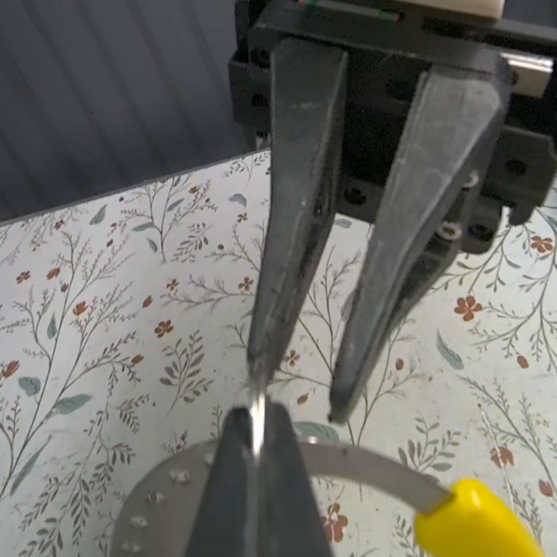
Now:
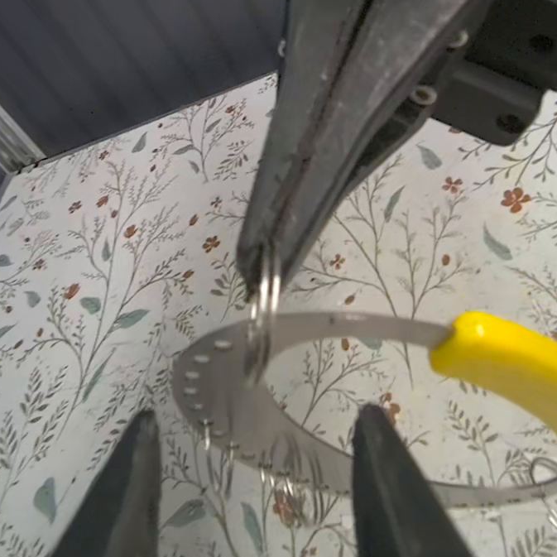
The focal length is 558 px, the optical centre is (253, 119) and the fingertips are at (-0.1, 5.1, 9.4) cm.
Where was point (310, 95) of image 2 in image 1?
[294, 218]
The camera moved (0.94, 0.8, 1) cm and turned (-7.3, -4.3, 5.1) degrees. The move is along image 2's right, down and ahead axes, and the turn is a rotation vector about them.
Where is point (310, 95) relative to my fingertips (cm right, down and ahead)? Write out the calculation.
Same point in image 1: (294, 218)
Lens distortion: small, but non-square pixels can throw off triangulation
Depth by eye ≈ 10.4 cm
Right of the camera = (x - centre x) * depth / focal length = (310 - 253) * 10.4 / 558 = 1.1 cm
Down from the camera = (y - centre y) * depth / focal length = (95 - 119) * 10.4 / 558 = -0.4 cm
Offset = (right, down, depth) - fingertips = (1.1, -0.4, 10.4) - (-0.1, 5.1, 9.4) = (1.2, -5.5, 1.0) cm
Between the fingers? no
